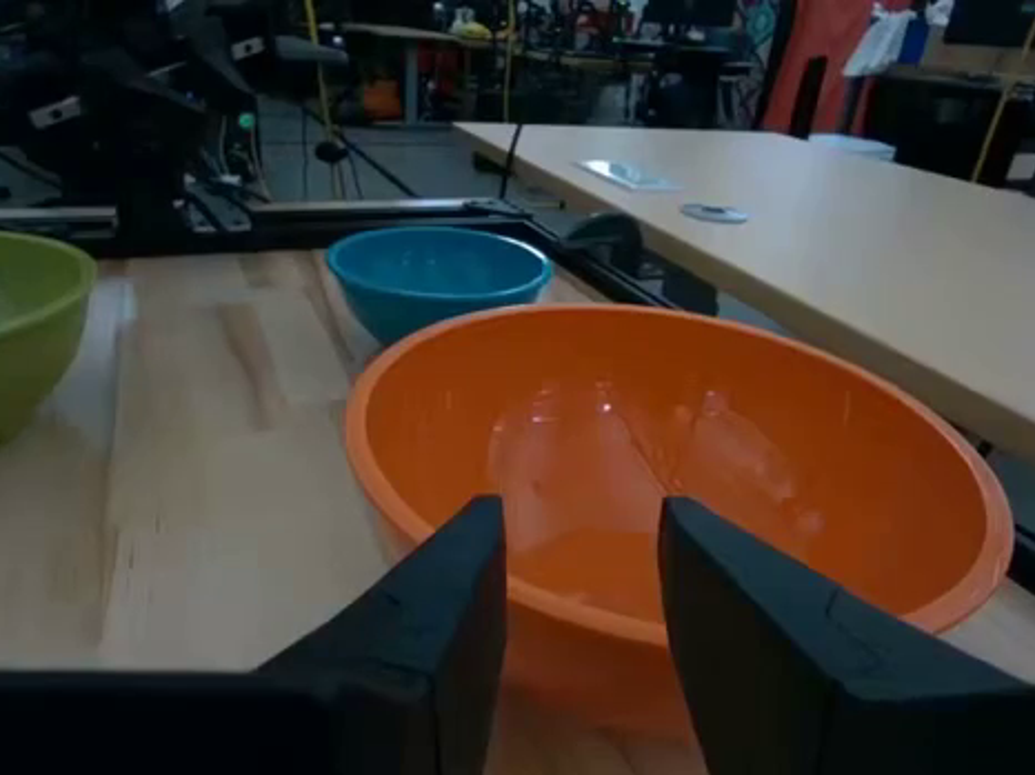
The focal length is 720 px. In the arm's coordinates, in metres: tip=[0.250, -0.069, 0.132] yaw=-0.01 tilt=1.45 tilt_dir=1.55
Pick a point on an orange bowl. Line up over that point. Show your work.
Orange bowl: at (687, 480)
Going straight down, the gripper lands: below the image
Gap right in the image: about 0.079 m
Gap up in the image: about 0.187 m
Image right, in the arm's axes = (cos(yaw), sin(yaw)) = (cos(-0.01), sin(-0.01)) = (1.000, -0.010)
Image up, in the arm's axes = (-sin(yaw), cos(yaw)) = (0.010, 1.000)
Move = gap right * image right + gap up * image up = 0.079 * (1.000, -0.010) + 0.187 * (0.010, 1.000) = (0.081, 0.186) m
Goal = tip + move = (0.250, -0.069) + (0.081, 0.186) = (0.331, 0.117) m
Distance to move = sqrt(0.081^2 + 0.186^2) = 0.203 m
Lined up before the move (within 0.02 m)? 0.203 >= 0.02, so no
